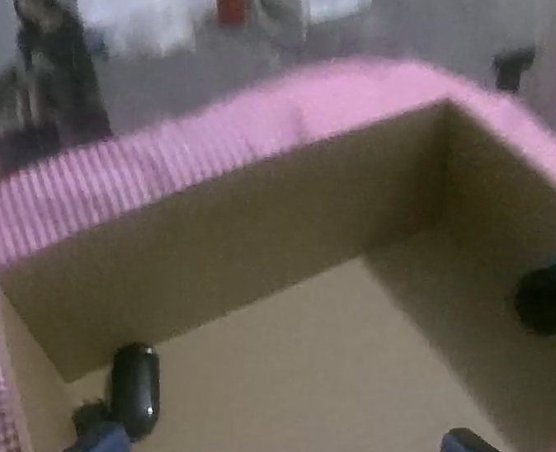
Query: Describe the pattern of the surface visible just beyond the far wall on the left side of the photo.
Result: It is a cloth with pink and white stripes.
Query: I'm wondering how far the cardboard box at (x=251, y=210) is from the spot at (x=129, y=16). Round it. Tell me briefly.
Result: 1.51 m or so.
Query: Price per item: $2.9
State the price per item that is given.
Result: $2.9 per item
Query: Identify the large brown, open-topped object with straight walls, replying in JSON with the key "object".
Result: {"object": "cardboard box"}
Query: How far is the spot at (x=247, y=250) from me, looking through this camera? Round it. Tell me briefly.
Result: Looks like 0.39 m.
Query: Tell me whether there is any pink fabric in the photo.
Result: Yes, there is pink fabric in view.
